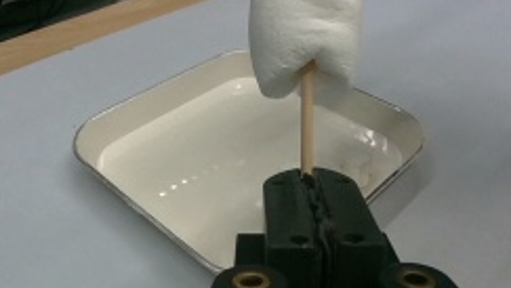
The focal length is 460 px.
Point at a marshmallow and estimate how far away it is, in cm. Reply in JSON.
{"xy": [305, 28], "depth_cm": 16.5}
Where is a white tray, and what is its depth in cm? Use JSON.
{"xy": [135, 118], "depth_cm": 27.4}
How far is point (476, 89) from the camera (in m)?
0.313
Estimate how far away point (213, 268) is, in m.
0.187
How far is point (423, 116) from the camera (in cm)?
29.1
